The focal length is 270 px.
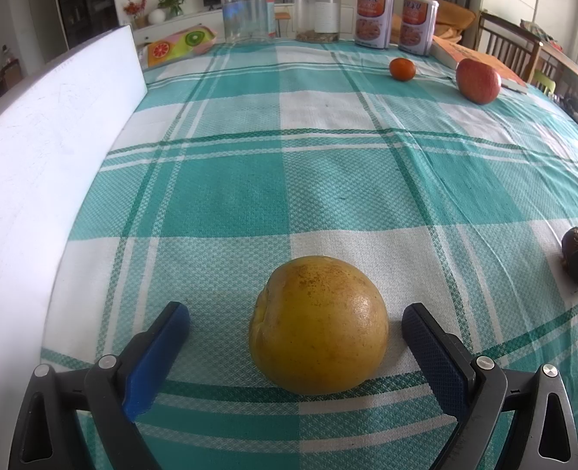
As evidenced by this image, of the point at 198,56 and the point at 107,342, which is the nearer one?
the point at 107,342

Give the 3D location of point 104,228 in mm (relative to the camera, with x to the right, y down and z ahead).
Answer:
(-119, -3, 143)

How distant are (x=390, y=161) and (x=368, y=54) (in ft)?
0.951

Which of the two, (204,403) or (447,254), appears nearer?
(204,403)

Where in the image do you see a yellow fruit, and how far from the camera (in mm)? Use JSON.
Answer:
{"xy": [317, 326], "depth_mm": 74}

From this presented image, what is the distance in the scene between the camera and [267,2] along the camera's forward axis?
31.2cm

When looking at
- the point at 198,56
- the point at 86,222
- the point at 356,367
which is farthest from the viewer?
the point at 198,56

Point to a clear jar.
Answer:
(248, 10)

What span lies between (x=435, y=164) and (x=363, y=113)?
0.265 feet

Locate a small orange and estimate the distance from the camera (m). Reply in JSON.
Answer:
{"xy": [402, 68], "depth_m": 0.260}

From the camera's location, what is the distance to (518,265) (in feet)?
0.393

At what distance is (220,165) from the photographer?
17.5 centimetres

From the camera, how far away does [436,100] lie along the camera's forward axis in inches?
9.60

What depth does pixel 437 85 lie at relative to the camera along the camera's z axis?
27.5 centimetres

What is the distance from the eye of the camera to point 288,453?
3.05 inches

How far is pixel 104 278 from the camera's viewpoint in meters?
0.123

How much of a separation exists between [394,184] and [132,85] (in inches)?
11.48

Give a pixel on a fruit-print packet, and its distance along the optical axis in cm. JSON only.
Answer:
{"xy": [179, 43], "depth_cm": 33.0}

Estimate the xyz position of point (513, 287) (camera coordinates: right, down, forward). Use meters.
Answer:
(0.129, 0.031, 0.111)

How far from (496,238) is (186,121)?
0.263 m

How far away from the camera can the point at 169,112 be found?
230 millimetres

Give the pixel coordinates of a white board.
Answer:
(29, 168)

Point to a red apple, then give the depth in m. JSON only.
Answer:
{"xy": [477, 81], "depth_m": 0.227}
